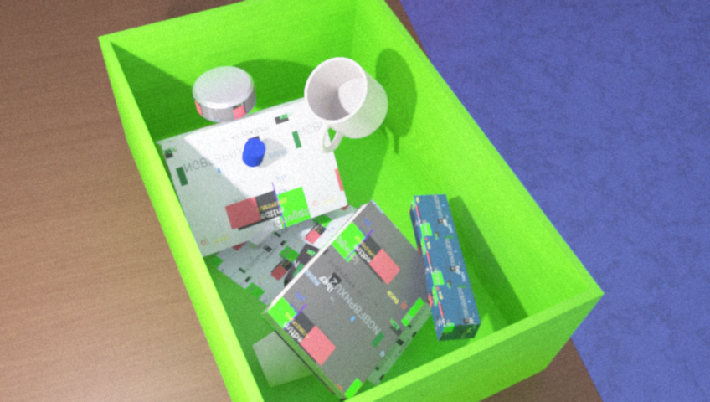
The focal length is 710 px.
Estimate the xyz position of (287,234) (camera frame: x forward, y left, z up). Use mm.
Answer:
(1057, 100, -49)

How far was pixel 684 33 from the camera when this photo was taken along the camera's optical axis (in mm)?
2454

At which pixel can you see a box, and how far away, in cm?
[444, 268], 90.6 cm

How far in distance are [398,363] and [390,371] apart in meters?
0.016

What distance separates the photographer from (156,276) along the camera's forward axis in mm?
1003

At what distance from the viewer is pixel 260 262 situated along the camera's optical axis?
102.5 cm

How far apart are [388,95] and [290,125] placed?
19.7 cm

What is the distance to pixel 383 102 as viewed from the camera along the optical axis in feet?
3.261

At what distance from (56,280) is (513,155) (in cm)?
141.8

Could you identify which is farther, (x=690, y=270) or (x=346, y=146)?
(x=690, y=270)

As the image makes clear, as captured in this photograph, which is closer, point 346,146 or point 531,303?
point 531,303

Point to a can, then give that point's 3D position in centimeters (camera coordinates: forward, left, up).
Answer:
(224,94), at (97.5, 17.9, 14.6)

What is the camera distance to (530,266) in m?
0.895

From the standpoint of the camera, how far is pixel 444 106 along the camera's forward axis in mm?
963

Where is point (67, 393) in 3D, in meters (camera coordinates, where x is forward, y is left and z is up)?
(0.898, 0.364, -0.243)

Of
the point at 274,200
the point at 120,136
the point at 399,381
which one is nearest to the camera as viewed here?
the point at 399,381

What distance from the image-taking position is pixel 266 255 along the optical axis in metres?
1.033

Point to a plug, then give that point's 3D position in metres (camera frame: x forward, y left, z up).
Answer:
[261, 237], at (0.972, 0.128, -0.050)

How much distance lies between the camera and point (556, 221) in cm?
194.9

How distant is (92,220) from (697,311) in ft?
4.936
